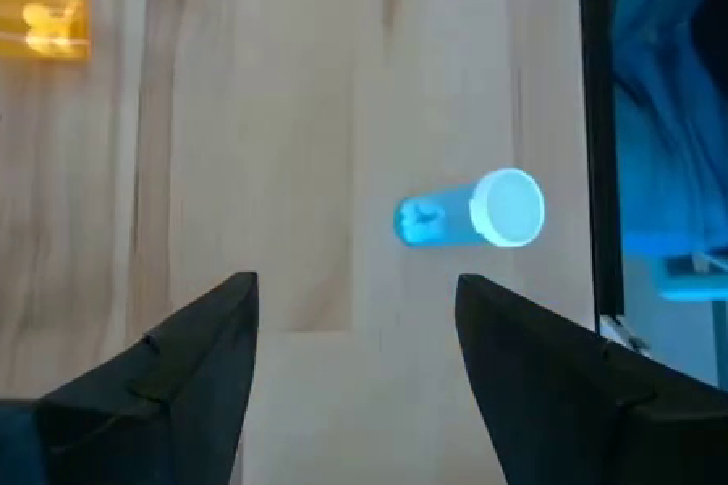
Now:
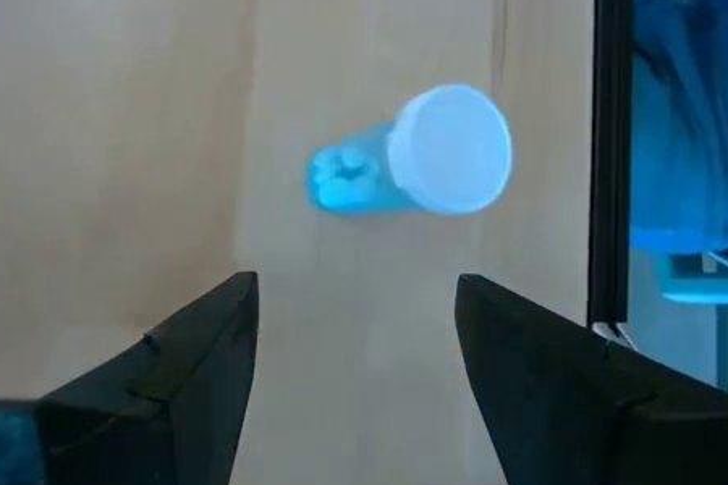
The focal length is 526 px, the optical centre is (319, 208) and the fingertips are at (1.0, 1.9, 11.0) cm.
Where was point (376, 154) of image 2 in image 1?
[444, 205]
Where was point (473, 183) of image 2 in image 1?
[522, 228]
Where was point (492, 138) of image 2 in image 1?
[532, 199]
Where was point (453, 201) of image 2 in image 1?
[510, 239]
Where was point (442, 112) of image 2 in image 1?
[502, 187]
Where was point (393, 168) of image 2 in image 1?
[473, 221]
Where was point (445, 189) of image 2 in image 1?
[504, 232]
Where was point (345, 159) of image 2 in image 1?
[421, 209]
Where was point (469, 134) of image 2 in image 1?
[518, 199]
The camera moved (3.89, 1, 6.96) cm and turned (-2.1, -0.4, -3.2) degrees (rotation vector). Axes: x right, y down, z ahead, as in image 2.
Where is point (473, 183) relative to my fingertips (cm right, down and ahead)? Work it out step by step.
In image 1: (522, 228)
Lens distortion: small
With the camera's turn undone = (522, 228) rotated by (2.1, 0.4, 3.2) degrees = (525, 220)
Parallax in x = 525 - 473 = 52 px
Pixels from centre = 525 - 319 = 206 px
Depth = (focal length * move right - pixels from centre * move ahead) / parallax = (526 * 3.89 - 206 * 6.96) / 52 = (2046.14 - 1433.76) / 52 = 612.38 / 52 = 11.8 cm
Right of the camera = (x - centre x) * depth / focal length = (473 - 319) * 11.8 / 526 = 3.5 cm
Down from the camera = (y - centre y) * depth / focal length = (183 - 208) * 11.8 / 526 = -0.6 cm
Offset = (right, down, depth) - fingertips = (3.5, -0.6, 11.8) - (1.0, 1.9, 11.0) = (2.5, -2.5, 0.8) cm
Is that point where the fingertips would close? no
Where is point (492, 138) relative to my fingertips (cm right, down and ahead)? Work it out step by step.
In image 1: (532, 199)
Lens distortion: small
With the camera's turn undone = (532, 199) rotated by (2.1, 0.4, 3.2) degrees = (537, 192)
Parallax in y = 192 - 138 = 54 px
Pixels from centre = 192 - 208 = -16 px
Depth = (focal length * move down - pixels from centre * move ahead) / parallax = (526 * 1 - (-16) * 6.96) / 54 = (526 - (-111.36)) / 54 = 637.36 / 54 = 11.8 cm
Right of the camera = (x - centre x) * depth / focal length = (492 - 319) * 11.8 / 526 = 3.9 cm
Down from the camera = (y - centre y) * depth / focal length = (138 - 208) * 11.8 / 526 = -1.6 cm
Offset = (right, down, depth) - fingertips = (3.9, -1.6, 11.8) - (1.0, 1.9, 11.0) = (2.9, -3.5, 0.8) cm
Is that point where the fingertips would close? no
